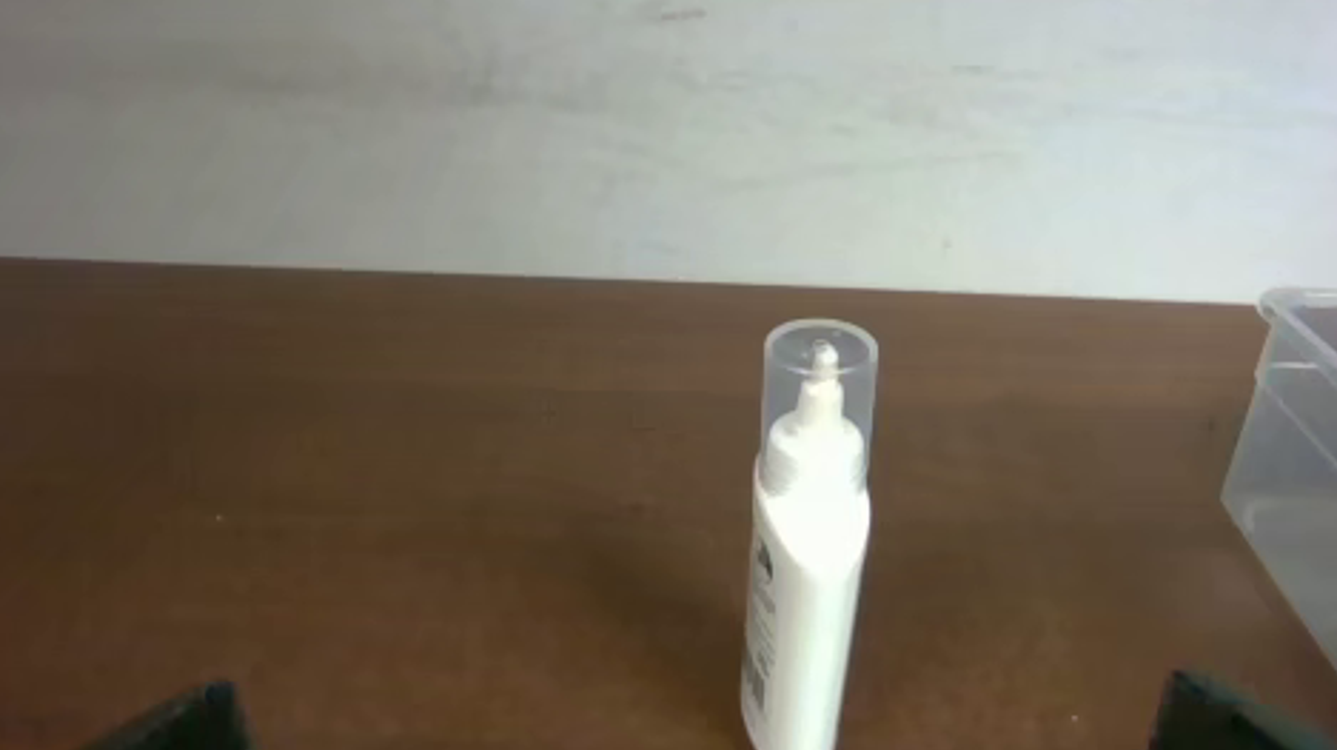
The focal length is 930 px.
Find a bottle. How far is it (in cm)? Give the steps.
Location: (811, 506)
Endpoints: (755, 545), (866, 552)
Apparent span = sqrt((866 - 755)^2 + (552 - 545)^2) = 111 px
Actual span ≈ 3.0 cm
Distance = focal length * actual span / apparent span = 930 * 3.0 / 111 = 25.1 cm
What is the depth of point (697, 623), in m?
0.348
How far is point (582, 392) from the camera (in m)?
0.495
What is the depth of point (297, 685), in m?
0.314
